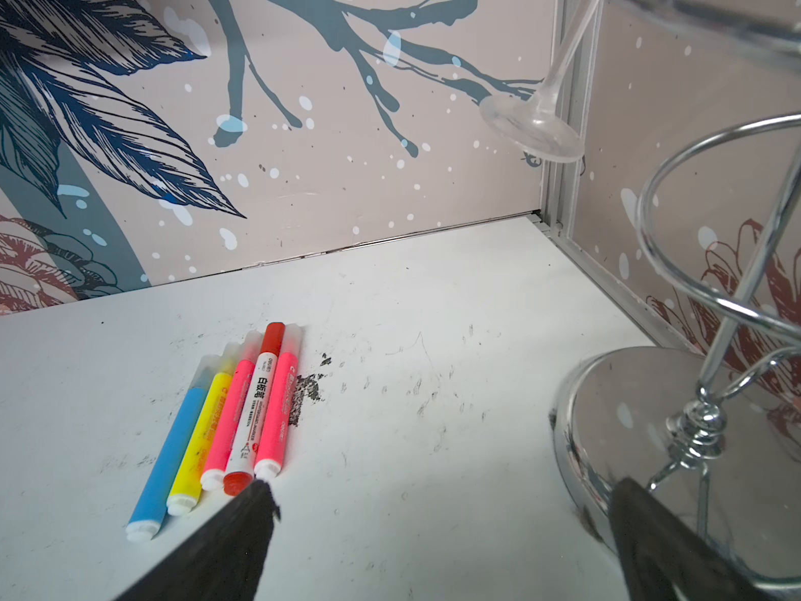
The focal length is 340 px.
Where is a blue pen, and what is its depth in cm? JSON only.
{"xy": [152, 504], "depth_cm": 19.9}
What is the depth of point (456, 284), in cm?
36.7
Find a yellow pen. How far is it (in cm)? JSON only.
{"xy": [186, 492], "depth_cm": 20.5}
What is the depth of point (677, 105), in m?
0.29
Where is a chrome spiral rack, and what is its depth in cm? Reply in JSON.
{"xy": [754, 479], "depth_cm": 18.0}
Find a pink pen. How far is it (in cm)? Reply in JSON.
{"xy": [212, 479], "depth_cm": 21.1}
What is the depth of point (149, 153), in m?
0.39
